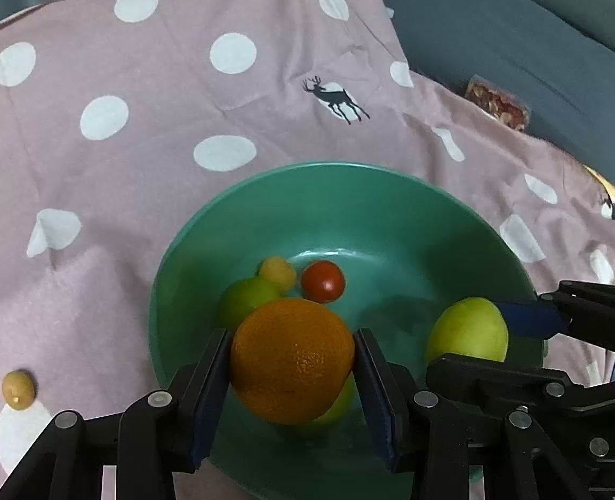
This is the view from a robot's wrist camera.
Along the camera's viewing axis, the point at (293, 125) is 392 millimetres out.
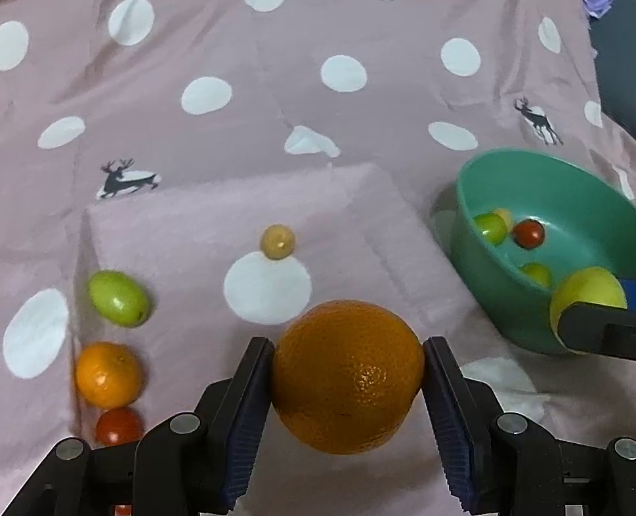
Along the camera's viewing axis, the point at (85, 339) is 241 millimetres out.
